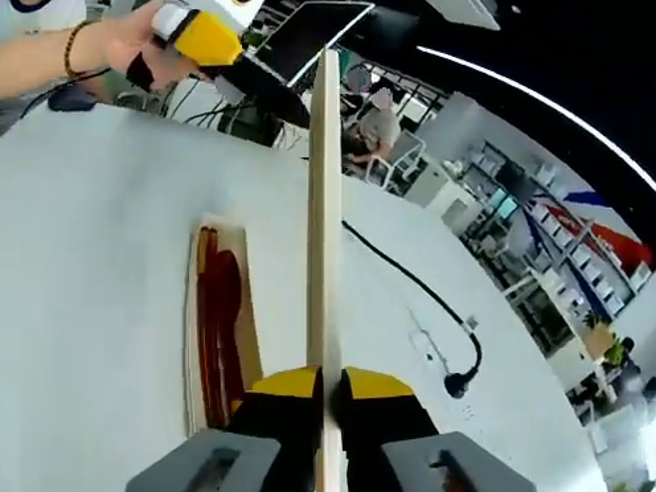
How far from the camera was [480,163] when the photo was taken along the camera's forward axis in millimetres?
4572

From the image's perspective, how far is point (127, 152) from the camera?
0.928 ft

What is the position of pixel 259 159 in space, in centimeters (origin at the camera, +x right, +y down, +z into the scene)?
(-12.4, -15.7, 48.1)

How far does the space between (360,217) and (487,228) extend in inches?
159.15

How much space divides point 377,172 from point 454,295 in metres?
1.95

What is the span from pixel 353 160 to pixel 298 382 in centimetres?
227.9

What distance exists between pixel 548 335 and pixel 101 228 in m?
4.06

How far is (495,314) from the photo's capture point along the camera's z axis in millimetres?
587

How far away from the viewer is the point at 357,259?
403 mm

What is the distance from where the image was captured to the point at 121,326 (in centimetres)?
15.0

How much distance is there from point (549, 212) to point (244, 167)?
5.12 metres

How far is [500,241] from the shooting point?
11.769ft

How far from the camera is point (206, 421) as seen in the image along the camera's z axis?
13.9 cm

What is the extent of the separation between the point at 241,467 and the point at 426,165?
357.9 centimetres

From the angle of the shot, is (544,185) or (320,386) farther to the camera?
(544,185)

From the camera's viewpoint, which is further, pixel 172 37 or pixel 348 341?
pixel 348 341

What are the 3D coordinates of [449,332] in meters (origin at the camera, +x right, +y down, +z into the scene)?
(0.187, 0.136, 0.391)

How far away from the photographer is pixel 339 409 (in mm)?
99

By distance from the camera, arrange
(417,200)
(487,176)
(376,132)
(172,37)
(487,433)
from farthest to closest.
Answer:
(487,176), (417,200), (376,132), (487,433), (172,37)

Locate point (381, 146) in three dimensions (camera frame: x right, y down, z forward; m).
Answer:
(0.434, -0.813, 2.145)

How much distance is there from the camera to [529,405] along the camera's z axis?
0.36 metres

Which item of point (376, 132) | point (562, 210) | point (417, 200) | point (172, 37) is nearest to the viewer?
point (172, 37)

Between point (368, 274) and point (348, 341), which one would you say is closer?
point (348, 341)
